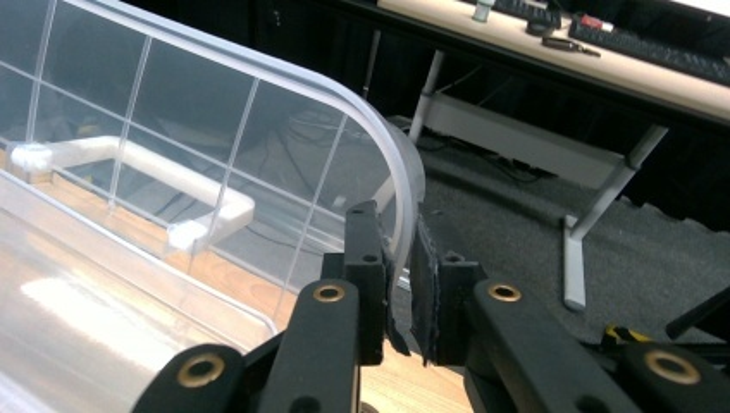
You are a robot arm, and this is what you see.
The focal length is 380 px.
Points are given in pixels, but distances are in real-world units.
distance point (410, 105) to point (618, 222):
1.12m
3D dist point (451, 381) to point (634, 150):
1.31m
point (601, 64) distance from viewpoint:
0.85m
